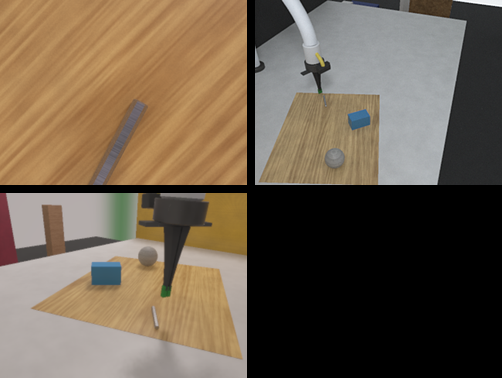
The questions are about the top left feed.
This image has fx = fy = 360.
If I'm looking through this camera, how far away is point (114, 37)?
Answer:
Approx. 18.9 cm.
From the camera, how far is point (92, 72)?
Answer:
Approx. 19.1 cm.
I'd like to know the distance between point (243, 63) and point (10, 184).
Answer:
Approx. 14.2 cm.
